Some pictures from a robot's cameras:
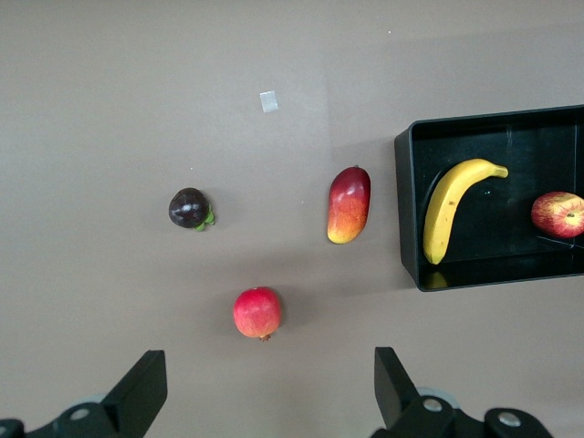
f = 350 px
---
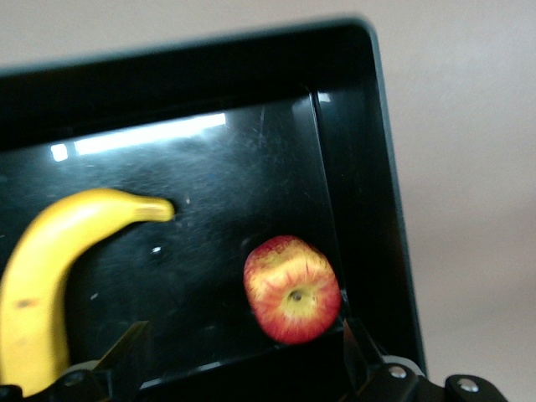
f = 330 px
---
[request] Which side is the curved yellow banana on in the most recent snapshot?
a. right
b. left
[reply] b
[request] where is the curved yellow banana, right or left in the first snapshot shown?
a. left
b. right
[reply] b
